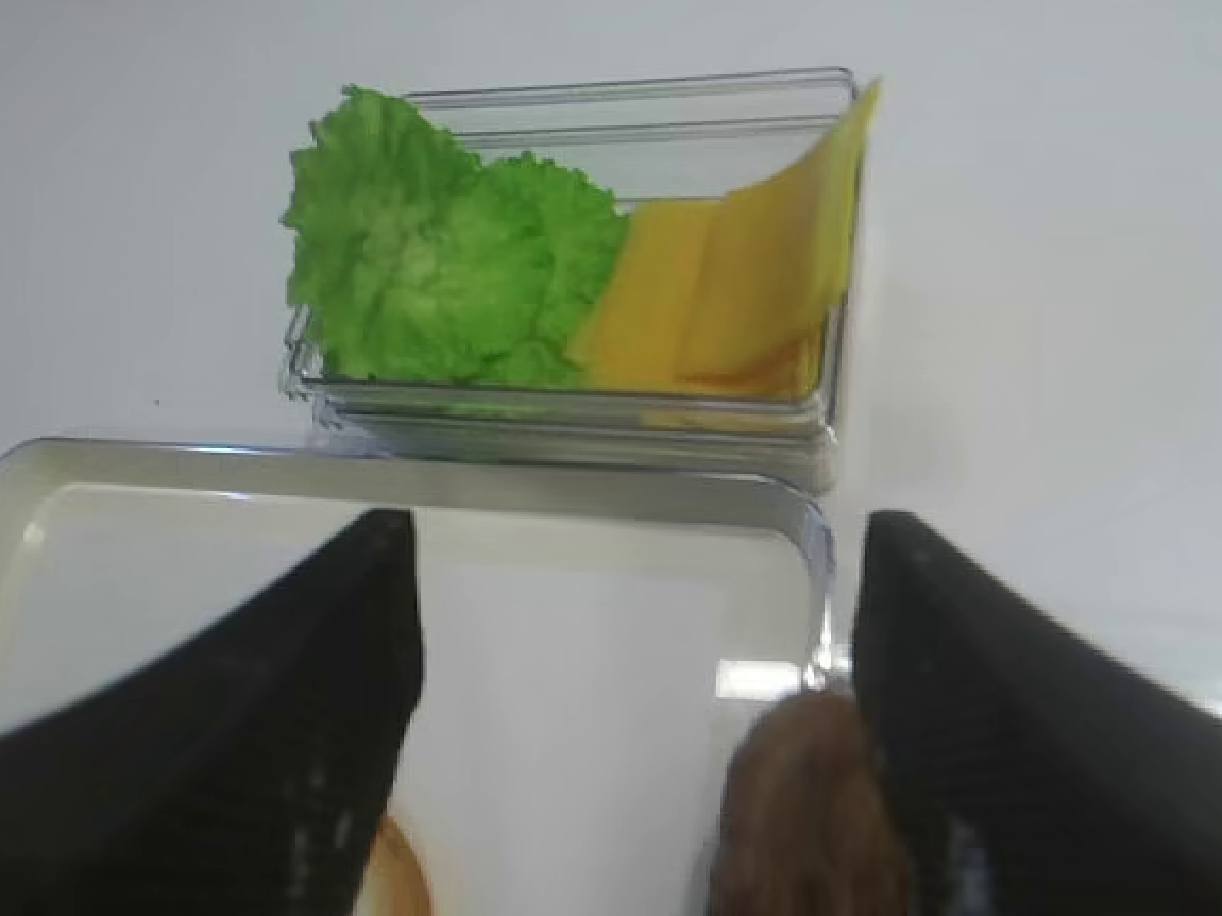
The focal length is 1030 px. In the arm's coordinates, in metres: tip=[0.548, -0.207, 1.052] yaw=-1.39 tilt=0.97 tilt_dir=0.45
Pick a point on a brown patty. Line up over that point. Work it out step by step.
Brown patty: pixel (806, 819)
Where the gripper would land: (871, 799)
Error right in the image ≈ -0.015 m
Error up in the image ≈ -0.004 m
Image right, in the arm's axes = (cos(yaw), sin(yaw)) = (cos(-1.39), sin(-1.39)) = (0.180, -0.984)
Image up, in the arm's axes = (-sin(yaw), cos(yaw)) = (0.984, 0.180)
Move = error right · image right + error up · image up = -0.015 · (0.180, -0.984) + (-0.004) · (0.984, 0.180) = (-0.007, 0.014) m
Target = tip + move = (0.548, -0.207) + (-0.007, 0.014) = (0.541, -0.193) m
Length of the move = √((-0.007)² + 0.014²) = 0.016 m
Lined up already (within 0.02 m)? 0.016 < 0.02, so yes
